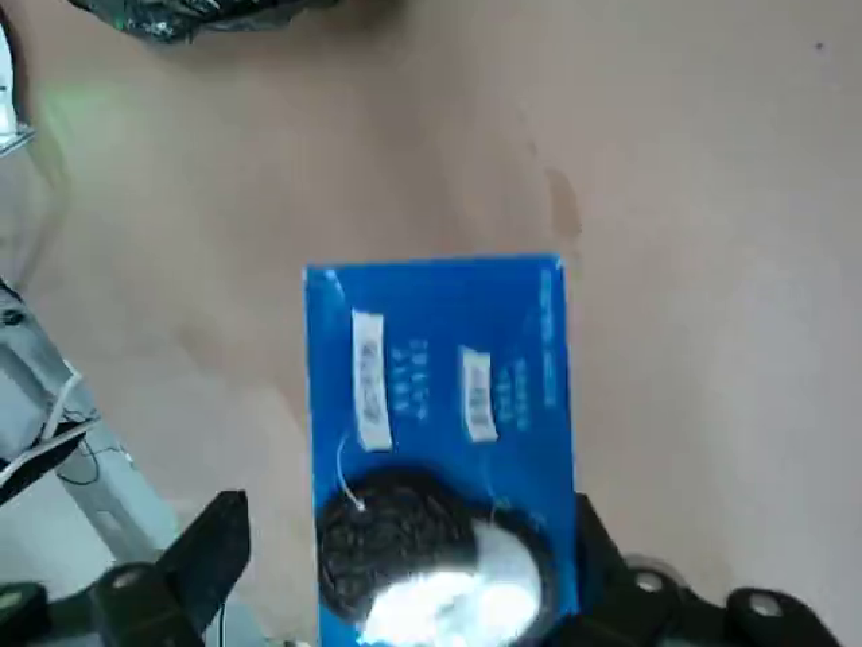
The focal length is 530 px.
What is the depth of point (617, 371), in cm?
48.7
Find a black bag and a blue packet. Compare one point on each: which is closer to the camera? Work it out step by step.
Black bag: pixel (159, 20), depth ≈ 39.6 cm
Blue packet: pixel (445, 465), depth ≈ 13.1 cm
Comparison: 13.1 < 39.6
Closer: blue packet
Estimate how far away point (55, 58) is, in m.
0.507
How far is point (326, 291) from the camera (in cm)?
13.4
